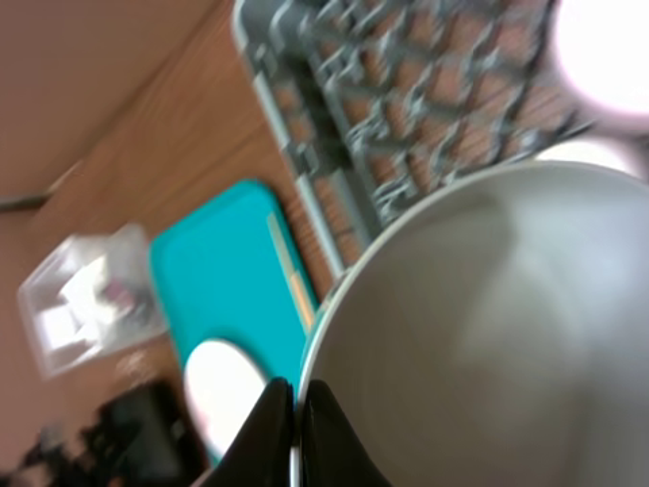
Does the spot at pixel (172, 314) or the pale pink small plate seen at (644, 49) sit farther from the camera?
Probably the spot at pixel (172, 314).

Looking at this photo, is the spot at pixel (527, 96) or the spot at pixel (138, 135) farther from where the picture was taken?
The farther one is the spot at pixel (138, 135).

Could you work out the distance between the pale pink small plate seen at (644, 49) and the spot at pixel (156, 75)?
Close to 0.565 metres.

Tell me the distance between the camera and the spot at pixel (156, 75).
Roughly 0.602 metres.

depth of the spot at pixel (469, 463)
0.146 metres from the camera.

